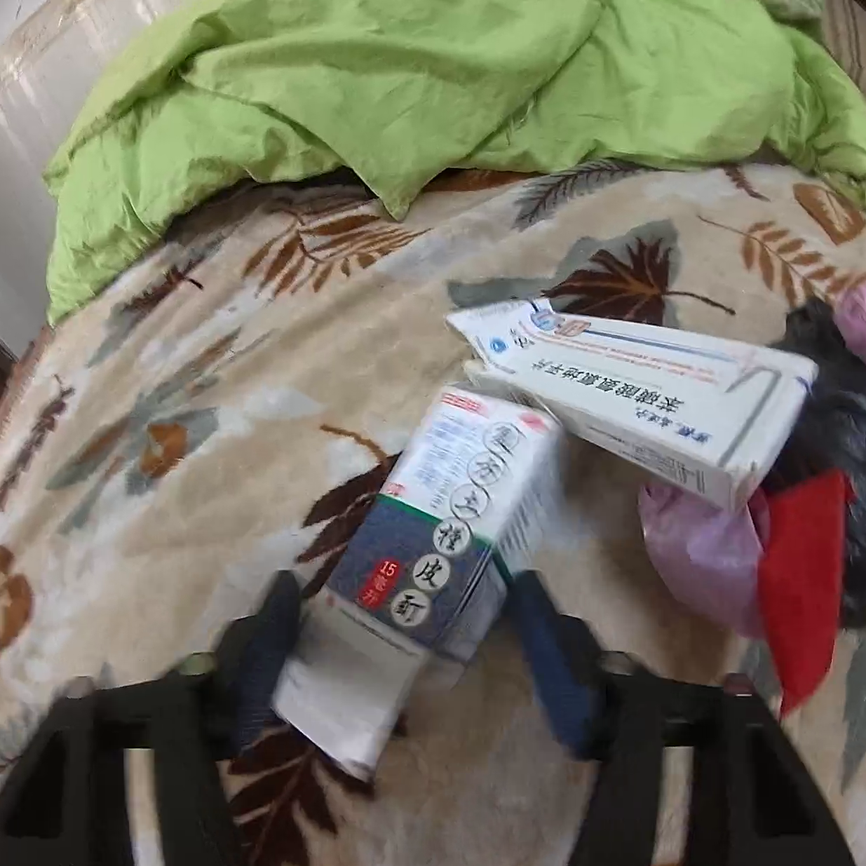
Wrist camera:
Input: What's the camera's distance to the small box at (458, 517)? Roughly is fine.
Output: about 11 cm
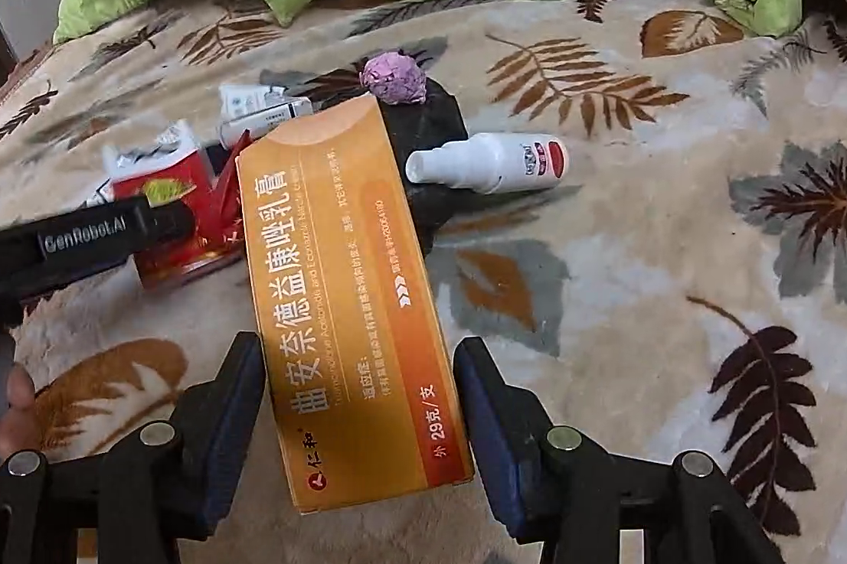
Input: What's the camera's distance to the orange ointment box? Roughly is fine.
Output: about 11 cm
